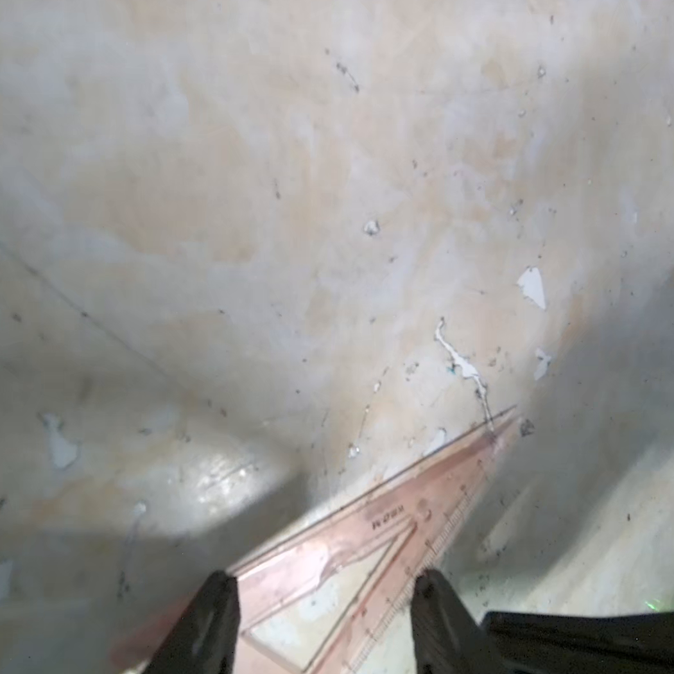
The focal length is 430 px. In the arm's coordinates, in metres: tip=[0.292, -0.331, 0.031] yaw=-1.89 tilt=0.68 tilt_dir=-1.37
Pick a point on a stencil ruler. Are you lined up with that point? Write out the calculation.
Stencil ruler: at (400, 523)
Going straight down, the gripper lands at: (289, 548)
Error right in the image ≈ 0.040 m
Error up in the image ≈ -0.006 m, ignoring height (the point only appears above the landing spot because of the viewpoint)
Image right, in the arm's axes = (cos(yaw), sin(yaw)) = (cos(-1.89), sin(-1.89)) = (-0.314, -0.949)
Image up, in the arm's axes = (-sin(yaw), cos(yaw)) = (0.949, -0.314)
Move = error right × image right + error up × image up = 0.040 × (-0.314, -0.949) + (-0.006) × (0.949, -0.314) = (-0.018, -0.036) m
New position = tip + move = (0.292, -0.331) + (-0.018, -0.036) = (0.274, -0.367) m
Length of the move = √((-0.018)² + (-0.036)²) = 0.040 m
Lined up (within 0.02 m)? 0.040 ≥ 0.02, so no
